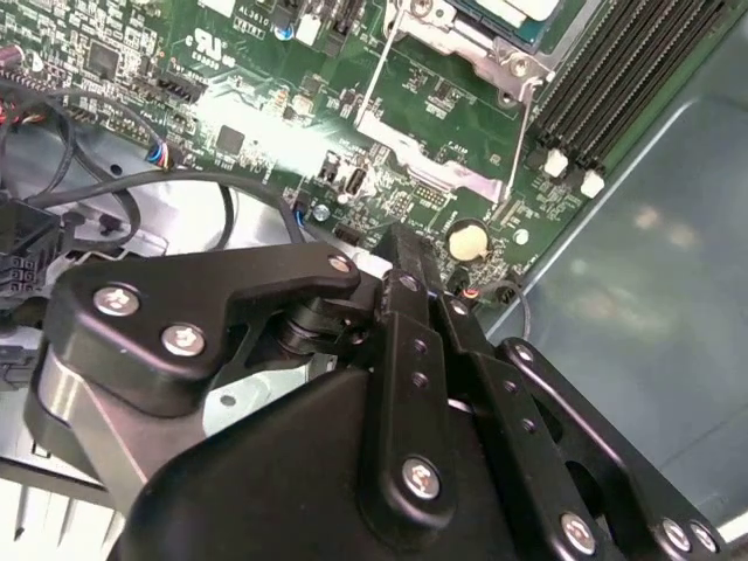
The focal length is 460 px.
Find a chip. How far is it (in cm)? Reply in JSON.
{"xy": [102, 59], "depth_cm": 19.3}
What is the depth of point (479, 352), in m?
0.112
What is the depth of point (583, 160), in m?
0.201
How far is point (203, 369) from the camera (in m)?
0.067
